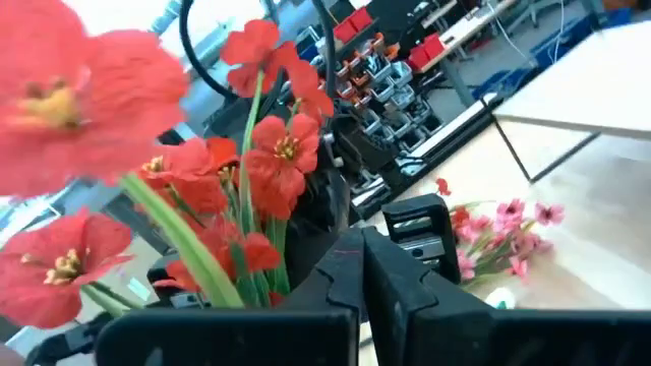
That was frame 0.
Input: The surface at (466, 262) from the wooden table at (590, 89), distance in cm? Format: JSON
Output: {"answer_cm": 27.0}
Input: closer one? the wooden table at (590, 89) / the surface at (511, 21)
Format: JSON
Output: {"answer": "wooden table at (590, 89)"}
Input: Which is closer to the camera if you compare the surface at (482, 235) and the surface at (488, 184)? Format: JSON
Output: {"answer": "surface at (482, 235)"}
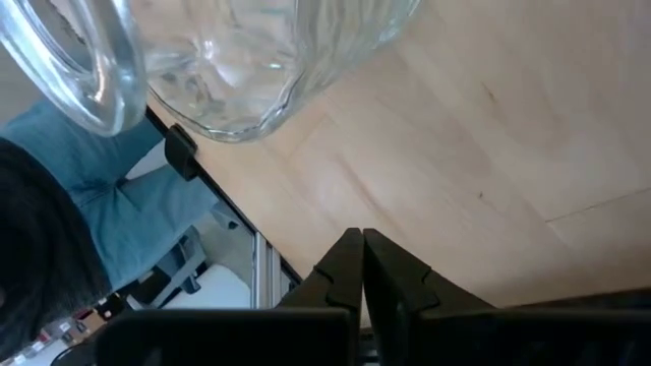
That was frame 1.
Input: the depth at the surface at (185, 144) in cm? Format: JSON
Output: {"answer_cm": 24.0}
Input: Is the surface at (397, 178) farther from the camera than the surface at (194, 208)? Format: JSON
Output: {"answer": false}
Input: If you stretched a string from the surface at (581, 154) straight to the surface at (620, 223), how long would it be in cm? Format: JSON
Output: {"answer_cm": 2.7}
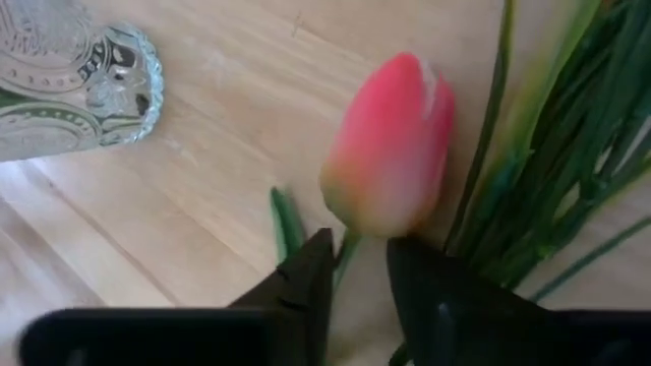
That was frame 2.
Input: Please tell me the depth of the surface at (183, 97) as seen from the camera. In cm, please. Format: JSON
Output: {"answer_cm": 13.7}
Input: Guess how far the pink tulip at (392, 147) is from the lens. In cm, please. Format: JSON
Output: {"answer_cm": 7.6}
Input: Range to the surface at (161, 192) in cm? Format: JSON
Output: {"answer_cm": 15.4}
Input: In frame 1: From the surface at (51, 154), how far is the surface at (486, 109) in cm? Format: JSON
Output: {"answer_cm": 79.6}
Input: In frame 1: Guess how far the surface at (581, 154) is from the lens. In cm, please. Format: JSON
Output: {"answer_cm": 9.9}
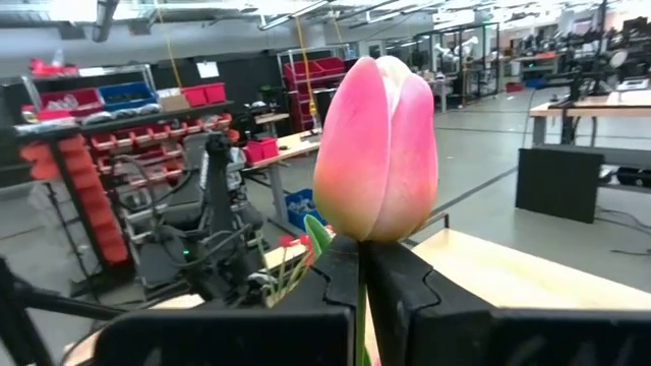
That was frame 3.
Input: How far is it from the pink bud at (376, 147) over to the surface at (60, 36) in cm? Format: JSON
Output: {"answer_cm": 522.5}
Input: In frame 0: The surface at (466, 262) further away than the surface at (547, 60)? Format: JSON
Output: {"answer": false}
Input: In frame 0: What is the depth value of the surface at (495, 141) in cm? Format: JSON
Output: {"answer_cm": 74.0}
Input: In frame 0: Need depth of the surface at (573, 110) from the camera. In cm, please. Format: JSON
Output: {"answer_cm": 38.2}
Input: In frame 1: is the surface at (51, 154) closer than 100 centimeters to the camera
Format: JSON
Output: {"answer": true}
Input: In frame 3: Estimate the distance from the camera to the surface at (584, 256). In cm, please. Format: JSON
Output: {"answer_cm": 201.8}
